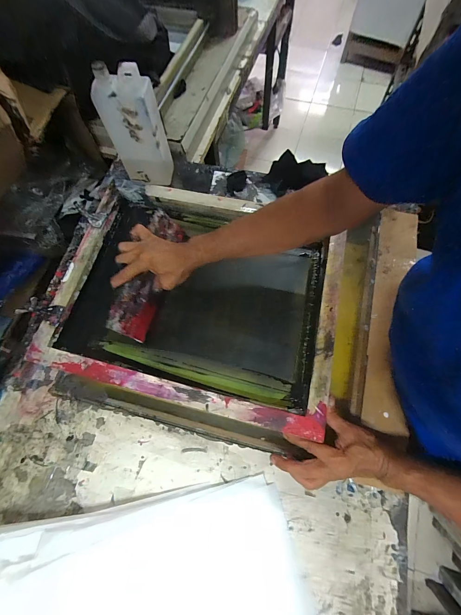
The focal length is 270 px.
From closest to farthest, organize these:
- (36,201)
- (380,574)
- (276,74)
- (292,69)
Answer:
(380,574) < (36,201) < (276,74) < (292,69)

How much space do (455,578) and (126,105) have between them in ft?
5.393

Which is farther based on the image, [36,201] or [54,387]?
[36,201]

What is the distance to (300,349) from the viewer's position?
475mm

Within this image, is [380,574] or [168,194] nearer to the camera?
[380,574]

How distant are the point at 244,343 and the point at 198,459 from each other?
0.677 feet

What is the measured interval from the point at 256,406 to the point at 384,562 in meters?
0.282

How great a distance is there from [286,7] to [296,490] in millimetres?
1671

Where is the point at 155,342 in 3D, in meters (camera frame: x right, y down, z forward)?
(-0.140, 0.064, 0.494)

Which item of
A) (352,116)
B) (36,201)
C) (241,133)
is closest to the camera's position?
(36,201)

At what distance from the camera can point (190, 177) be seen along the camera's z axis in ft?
2.024

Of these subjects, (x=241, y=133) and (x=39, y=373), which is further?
(x=241, y=133)

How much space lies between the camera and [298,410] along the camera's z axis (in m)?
0.438

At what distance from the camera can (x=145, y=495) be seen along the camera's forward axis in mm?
422

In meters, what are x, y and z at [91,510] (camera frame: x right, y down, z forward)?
(-0.215, 0.315, 0.412)

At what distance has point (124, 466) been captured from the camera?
1.426ft

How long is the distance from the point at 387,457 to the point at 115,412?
433mm

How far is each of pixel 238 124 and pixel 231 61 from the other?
58.9 cm

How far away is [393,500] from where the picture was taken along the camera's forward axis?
40.9cm

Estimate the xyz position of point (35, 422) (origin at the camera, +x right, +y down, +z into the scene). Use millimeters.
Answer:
(-335, 198, 458)

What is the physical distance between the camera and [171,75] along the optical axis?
0.686m

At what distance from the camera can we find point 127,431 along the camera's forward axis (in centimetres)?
45.3

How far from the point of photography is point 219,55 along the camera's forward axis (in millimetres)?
773
